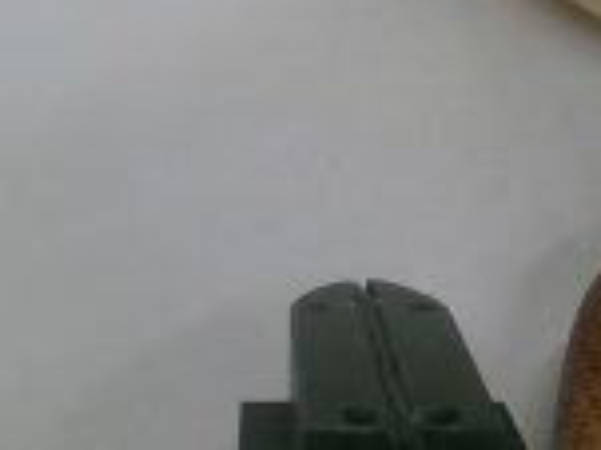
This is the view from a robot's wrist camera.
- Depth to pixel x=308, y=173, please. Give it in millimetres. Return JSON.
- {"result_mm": 136}
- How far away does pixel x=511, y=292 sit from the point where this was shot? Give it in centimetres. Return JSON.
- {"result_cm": 12.4}
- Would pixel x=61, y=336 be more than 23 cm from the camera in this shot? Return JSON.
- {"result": false}
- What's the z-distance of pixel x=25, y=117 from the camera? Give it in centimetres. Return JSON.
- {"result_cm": 14.2}
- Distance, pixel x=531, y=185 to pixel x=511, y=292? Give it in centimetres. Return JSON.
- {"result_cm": 2.0}
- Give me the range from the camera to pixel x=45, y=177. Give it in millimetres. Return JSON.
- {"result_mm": 135}
